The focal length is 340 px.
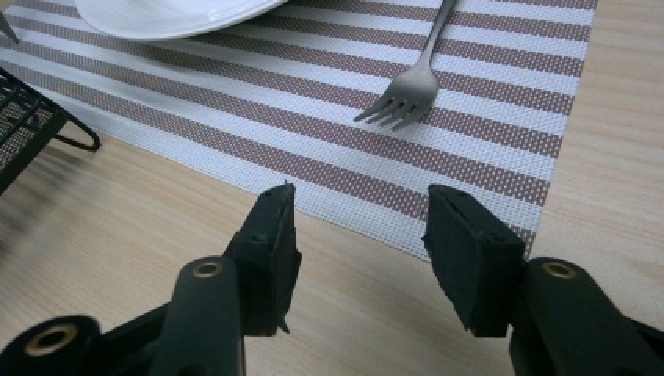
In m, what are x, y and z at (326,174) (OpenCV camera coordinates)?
(-0.002, -0.006, 0.156)

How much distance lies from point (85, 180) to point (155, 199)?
0.172 feet

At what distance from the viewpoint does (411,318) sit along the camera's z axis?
0.400 ft

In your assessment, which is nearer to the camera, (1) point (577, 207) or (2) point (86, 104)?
(1) point (577, 207)

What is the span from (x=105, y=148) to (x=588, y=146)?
0.24 meters

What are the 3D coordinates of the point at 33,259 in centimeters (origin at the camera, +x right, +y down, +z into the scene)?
(-15.0, 3.6, 17.1)

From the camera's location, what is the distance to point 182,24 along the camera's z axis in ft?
0.58

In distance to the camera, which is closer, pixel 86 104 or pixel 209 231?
pixel 209 231

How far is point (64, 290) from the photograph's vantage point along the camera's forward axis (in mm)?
158

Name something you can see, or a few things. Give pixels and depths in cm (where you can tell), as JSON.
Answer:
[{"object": "black wire caddy", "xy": [24, 118]}, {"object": "fork", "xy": [415, 86], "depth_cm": 16.6}]

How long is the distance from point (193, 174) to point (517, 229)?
5.88 inches

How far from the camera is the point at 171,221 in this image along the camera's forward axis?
163 mm

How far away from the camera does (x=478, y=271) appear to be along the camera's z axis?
7.0 centimetres

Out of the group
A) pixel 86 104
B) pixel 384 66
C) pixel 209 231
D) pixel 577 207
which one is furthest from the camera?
pixel 86 104

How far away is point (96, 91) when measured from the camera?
22.4 cm

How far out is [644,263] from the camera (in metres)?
0.11

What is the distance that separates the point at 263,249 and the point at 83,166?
0.18m

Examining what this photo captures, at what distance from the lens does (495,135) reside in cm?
14.8
